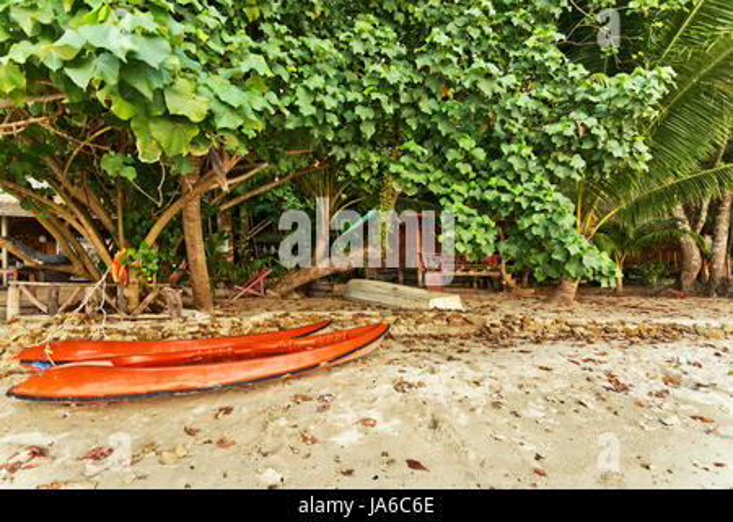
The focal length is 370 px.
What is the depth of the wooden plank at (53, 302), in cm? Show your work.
Opposite edges: (53, 285), (52, 315)
True span: about 38.5 cm
Span in pixels = sqrt((53 - 52)^2 + (315 - 285)^2) = 30 px
Depth = focal length * true span / span in pixels = 370 * 38.5 / 30 = 474.8 cm
